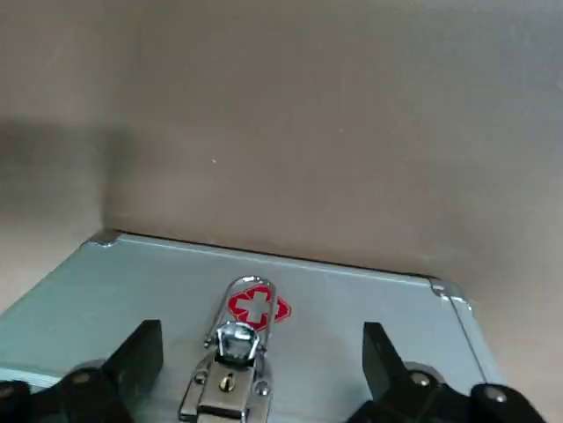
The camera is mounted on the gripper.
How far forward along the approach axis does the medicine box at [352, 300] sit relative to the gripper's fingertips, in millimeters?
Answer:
37
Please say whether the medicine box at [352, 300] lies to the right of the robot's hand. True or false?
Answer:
True.
